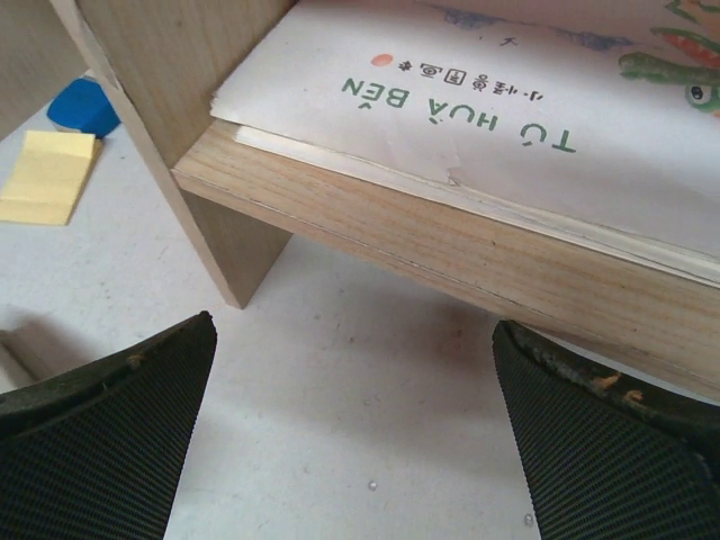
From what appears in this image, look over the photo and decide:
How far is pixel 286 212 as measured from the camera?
0.156 meters

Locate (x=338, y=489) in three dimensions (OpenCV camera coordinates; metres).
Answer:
(-0.010, 0.108, 0.222)

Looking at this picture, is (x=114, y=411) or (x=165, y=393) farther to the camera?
(x=165, y=393)

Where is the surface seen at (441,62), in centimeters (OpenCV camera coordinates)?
(3.1, -8.1, 16.8)

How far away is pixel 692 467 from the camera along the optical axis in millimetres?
62

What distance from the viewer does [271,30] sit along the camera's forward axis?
18.5cm

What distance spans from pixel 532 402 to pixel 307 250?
198 mm

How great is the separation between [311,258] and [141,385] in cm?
19.5

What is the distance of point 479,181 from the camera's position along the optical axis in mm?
143

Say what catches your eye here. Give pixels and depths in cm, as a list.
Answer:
- thin book (506, 124): 15.2 cm

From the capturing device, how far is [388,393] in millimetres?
247

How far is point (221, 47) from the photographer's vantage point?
165 millimetres

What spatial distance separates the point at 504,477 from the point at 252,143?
0.199 metres

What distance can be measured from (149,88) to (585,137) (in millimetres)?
145

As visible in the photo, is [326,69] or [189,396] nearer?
[189,396]

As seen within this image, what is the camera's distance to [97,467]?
0.083 m

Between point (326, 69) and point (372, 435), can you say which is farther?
point (372, 435)

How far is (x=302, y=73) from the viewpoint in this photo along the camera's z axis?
6.62 inches
